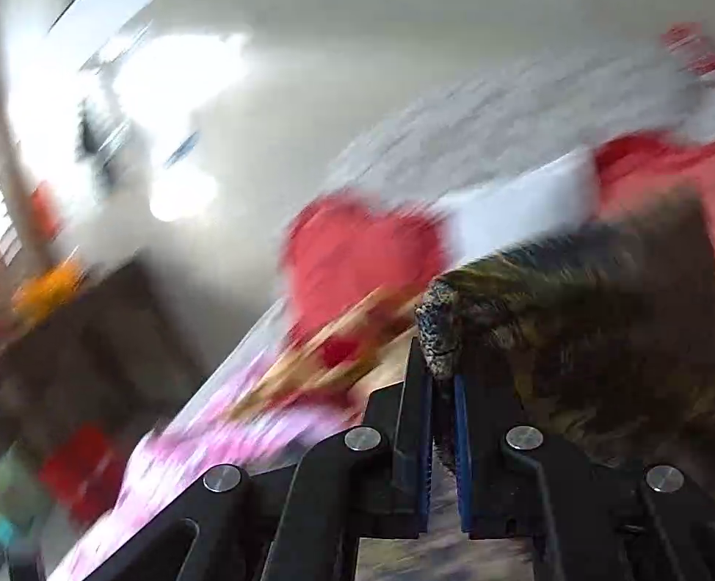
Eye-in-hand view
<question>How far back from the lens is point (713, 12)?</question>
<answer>Approx. 73.3 cm.</answer>
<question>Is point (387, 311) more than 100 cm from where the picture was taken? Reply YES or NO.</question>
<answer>NO.</answer>
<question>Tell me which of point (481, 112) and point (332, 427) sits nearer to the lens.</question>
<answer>Point (332, 427).</answer>
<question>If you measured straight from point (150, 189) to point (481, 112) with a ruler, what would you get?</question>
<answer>Approx. 142.1 cm.</answer>
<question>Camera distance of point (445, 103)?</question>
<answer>Approx. 91.7 cm.</answer>
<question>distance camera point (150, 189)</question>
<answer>Approx. 172.1 cm.</answer>
